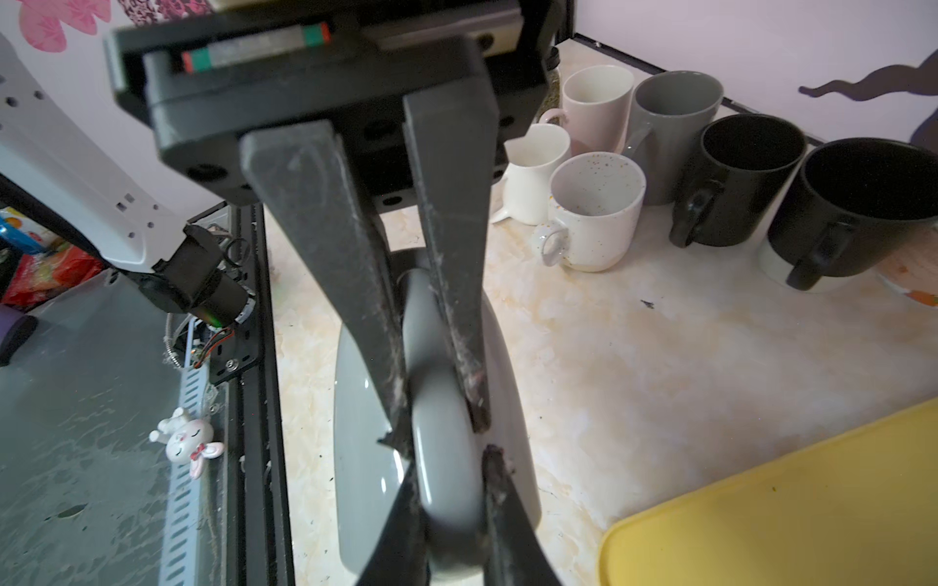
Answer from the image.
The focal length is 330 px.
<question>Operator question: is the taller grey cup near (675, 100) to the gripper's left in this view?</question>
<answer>no</answer>
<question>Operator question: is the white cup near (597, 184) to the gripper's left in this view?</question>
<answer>no</answer>
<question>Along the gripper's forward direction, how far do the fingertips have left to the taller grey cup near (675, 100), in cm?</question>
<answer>The taller grey cup near (675, 100): 34.8 centimetres.</answer>
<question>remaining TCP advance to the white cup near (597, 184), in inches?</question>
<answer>About 12.2 inches, forward only.</answer>
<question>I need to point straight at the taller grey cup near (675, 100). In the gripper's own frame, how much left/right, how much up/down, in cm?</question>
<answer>It's 25.2 centimetres right and 8.8 centimetres up in the gripper's frame.</answer>
